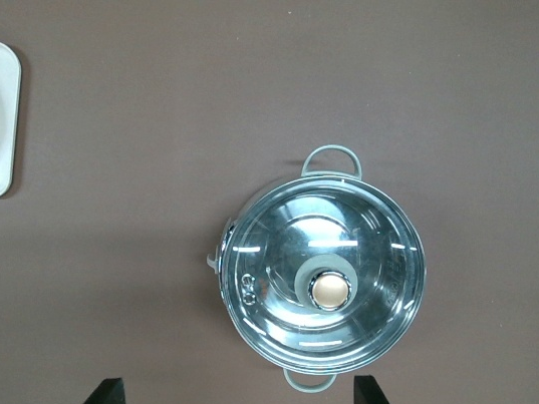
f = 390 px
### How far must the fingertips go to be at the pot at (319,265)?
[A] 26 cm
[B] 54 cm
[A] 26 cm

